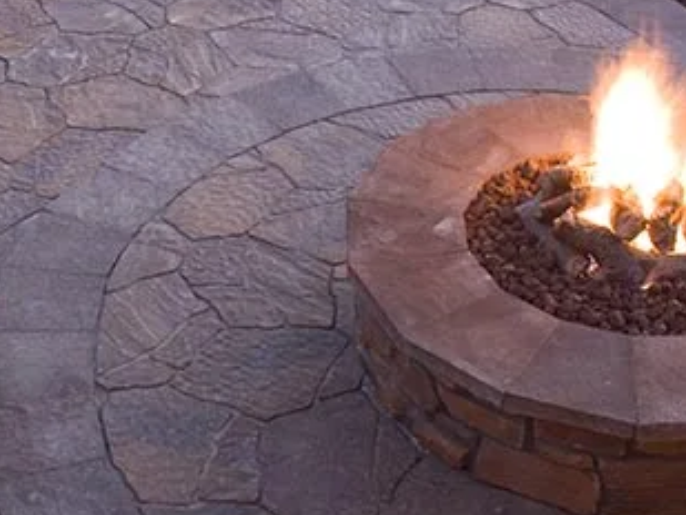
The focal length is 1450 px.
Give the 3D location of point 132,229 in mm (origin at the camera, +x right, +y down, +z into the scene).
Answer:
(-856, -114, 5852)

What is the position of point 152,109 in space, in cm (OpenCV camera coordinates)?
(-90, -69, 679)

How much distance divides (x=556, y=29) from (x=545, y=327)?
3.10 meters

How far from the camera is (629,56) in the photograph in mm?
7112

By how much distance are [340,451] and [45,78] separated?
9.71ft

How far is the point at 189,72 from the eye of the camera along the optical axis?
7.07 meters

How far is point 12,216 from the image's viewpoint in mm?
6143

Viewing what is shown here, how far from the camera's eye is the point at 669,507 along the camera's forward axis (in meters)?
4.67

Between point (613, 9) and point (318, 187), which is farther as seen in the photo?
point (613, 9)

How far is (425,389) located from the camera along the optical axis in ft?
15.6

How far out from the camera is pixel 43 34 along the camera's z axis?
7325 millimetres

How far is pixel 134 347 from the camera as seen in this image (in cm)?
529

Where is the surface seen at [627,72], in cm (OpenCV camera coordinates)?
(113, -74, 607)

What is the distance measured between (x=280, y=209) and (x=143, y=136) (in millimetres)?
832

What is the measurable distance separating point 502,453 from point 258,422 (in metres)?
0.86

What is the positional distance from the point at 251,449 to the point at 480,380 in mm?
903

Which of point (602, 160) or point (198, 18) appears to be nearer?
point (602, 160)

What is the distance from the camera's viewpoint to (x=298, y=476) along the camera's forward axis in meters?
4.81

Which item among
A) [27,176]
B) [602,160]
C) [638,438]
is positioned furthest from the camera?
[27,176]

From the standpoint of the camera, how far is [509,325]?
466 cm

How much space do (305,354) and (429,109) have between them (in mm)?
1793

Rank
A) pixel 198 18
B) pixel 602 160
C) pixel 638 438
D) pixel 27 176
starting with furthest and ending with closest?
pixel 198 18
pixel 27 176
pixel 602 160
pixel 638 438

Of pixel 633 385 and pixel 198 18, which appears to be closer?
pixel 633 385
